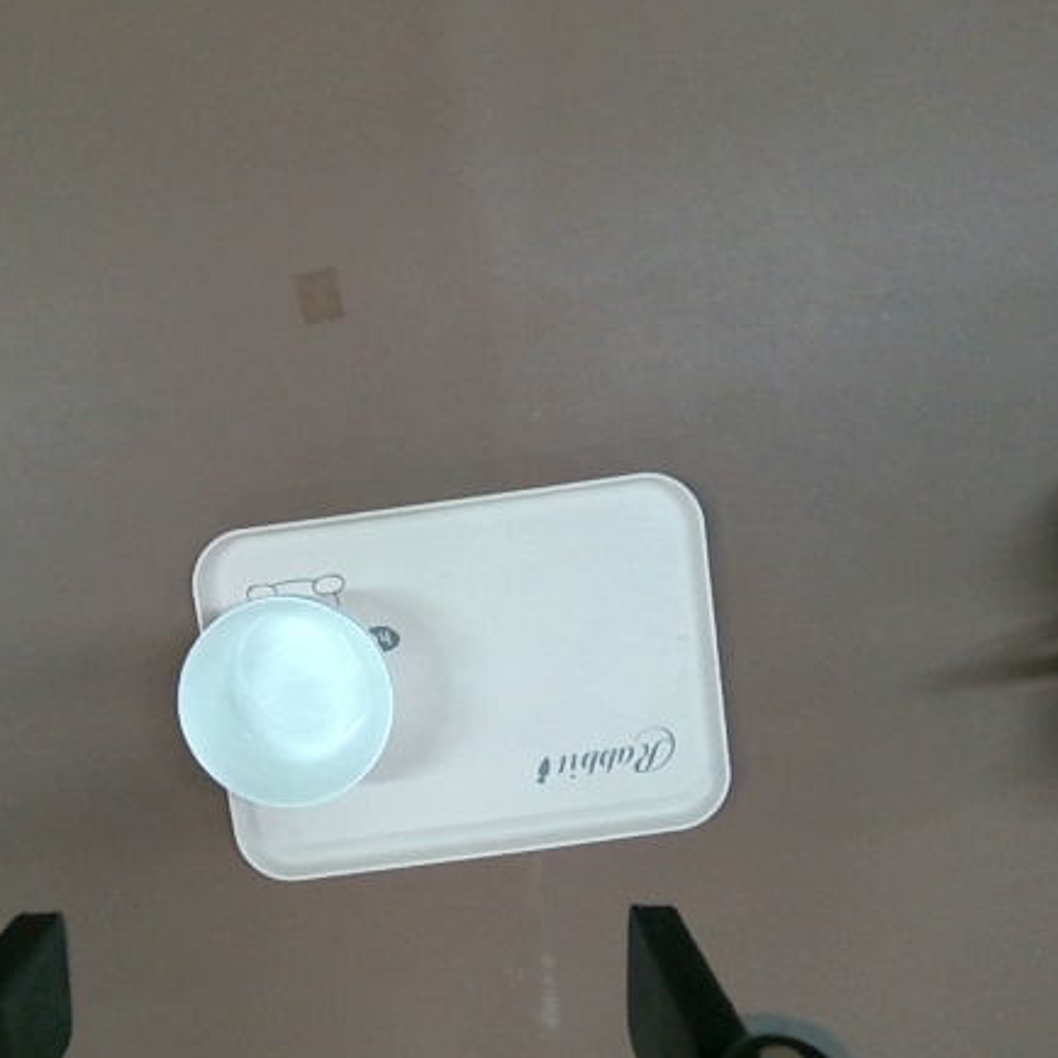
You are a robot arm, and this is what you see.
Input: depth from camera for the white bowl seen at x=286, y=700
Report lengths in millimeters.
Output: 563 mm
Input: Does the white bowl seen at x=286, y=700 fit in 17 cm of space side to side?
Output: Yes
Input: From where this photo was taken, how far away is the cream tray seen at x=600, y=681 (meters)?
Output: 0.576 m
